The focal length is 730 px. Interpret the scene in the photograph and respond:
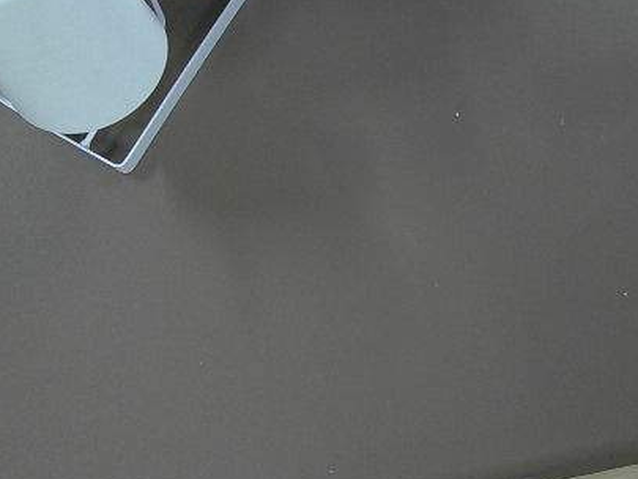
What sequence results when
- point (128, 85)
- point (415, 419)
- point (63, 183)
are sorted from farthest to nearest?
point (63, 183) > point (415, 419) > point (128, 85)

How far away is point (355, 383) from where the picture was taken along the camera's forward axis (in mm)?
387

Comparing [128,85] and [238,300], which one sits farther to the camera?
[238,300]

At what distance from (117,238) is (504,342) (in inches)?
8.47

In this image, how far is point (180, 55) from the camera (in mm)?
417

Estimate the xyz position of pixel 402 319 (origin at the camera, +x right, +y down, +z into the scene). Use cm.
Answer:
(4.4, 4.2, 39.1)

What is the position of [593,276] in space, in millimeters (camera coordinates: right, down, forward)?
(148, 20, 389)

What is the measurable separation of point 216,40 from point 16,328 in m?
0.191

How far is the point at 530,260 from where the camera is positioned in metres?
0.392

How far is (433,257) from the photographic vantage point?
0.395 meters

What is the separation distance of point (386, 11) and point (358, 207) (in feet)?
0.385

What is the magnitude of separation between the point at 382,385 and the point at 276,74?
18.2cm

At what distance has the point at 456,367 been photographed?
386 mm

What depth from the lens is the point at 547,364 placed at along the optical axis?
0.383 metres

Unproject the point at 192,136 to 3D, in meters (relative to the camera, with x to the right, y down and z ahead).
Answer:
(-0.070, -0.058, 0.412)

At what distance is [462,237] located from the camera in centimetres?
39.6

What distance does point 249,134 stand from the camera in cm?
41.1

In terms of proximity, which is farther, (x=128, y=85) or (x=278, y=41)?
(x=278, y=41)

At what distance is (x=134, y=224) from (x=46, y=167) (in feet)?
0.197

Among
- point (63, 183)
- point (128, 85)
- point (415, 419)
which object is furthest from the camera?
point (63, 183)

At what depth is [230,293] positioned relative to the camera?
39.8 centimetres

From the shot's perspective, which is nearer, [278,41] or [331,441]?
[331,441]

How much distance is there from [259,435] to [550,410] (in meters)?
0.151
